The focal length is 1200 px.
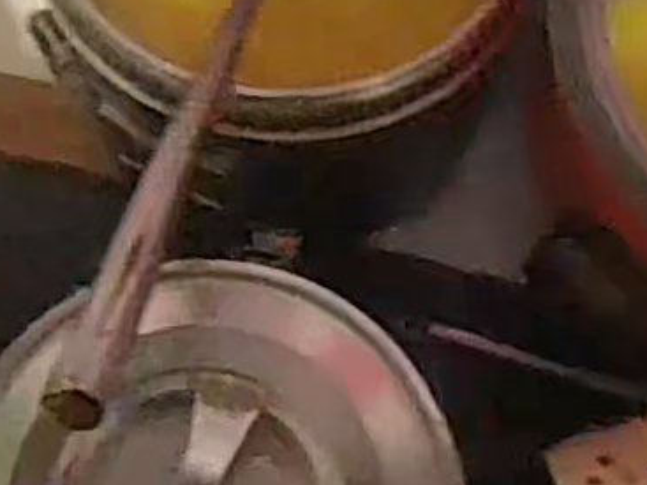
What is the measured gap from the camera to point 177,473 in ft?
1.656

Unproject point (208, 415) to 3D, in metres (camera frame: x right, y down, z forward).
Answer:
(-0.049, 0.072, 0.508)

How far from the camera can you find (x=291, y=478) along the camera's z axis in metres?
0.505

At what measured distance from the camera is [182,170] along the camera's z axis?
0.490 meters

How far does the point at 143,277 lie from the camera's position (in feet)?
1.470

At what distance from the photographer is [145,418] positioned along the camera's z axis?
0.509m

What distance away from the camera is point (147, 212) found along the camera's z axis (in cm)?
46.6

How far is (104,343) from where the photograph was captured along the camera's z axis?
42.1cm

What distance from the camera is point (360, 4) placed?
71.2 cm

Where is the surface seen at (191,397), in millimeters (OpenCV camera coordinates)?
(-56, 65, 509)

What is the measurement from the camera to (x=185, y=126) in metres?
0.507

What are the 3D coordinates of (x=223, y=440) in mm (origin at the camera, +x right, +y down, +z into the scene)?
(-43, 83, 507)
